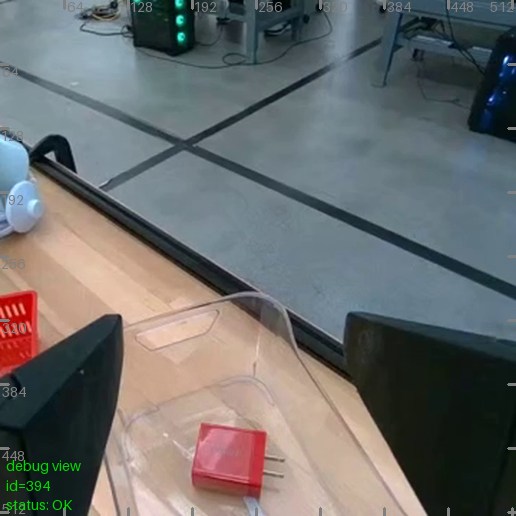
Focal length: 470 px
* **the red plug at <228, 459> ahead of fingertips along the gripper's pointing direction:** 19.4 cm
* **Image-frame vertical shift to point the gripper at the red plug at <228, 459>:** Down
